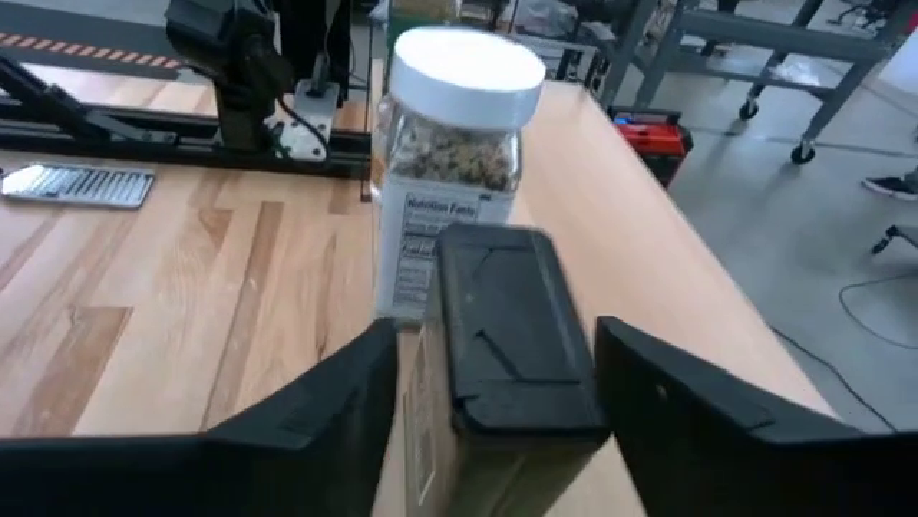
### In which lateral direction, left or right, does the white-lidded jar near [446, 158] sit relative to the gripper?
Left.

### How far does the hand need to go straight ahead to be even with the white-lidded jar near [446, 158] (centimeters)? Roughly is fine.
4 centimeters or so.

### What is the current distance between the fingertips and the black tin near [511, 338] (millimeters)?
The fingertips are 16 millimeters from the black tin near [511, 338].

